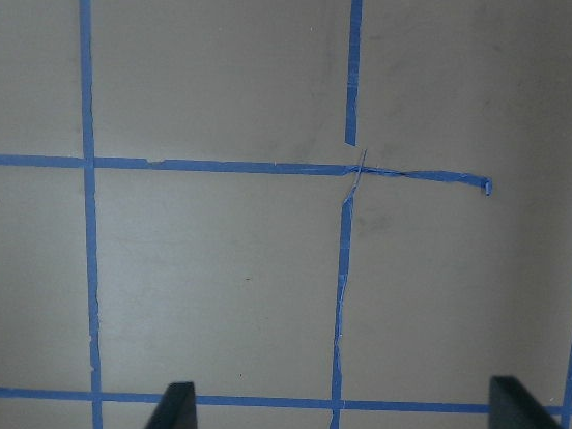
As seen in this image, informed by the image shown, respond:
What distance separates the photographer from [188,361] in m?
0.491

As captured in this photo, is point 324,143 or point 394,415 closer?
point 324,143

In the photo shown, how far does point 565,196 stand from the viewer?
450mm

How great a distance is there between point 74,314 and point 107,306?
3.5 centimetres

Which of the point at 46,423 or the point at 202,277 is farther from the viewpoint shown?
the point at 46,423

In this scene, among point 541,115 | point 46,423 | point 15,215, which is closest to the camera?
point 541,115

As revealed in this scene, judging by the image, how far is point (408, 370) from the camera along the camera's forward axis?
1.593ft

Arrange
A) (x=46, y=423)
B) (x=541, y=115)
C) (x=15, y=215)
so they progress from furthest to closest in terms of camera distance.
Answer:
(x=46, y=423) → (x=15, y=215) → (x=541, y=115)

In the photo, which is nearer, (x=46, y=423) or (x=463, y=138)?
(x=463, y=138)

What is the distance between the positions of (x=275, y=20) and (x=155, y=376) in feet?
1.204

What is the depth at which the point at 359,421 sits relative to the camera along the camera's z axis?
497 millimetres

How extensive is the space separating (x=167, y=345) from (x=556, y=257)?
39.6 cm

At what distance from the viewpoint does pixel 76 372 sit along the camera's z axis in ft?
1.631

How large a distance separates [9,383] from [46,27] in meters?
0.355

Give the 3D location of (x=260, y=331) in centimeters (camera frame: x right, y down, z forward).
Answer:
(-2.5, 11.7, 48.3)

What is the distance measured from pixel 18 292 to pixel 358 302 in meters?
0.337

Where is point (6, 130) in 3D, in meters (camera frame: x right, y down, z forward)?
(-0.260, -0.079, 0.457)

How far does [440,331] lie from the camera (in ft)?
1.566

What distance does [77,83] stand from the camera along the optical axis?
448mm

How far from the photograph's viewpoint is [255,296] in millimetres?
477

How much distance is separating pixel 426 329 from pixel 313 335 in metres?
0.114

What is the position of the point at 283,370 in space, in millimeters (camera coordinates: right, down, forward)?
(-3, 159, 490)

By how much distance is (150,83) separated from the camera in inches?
17.55
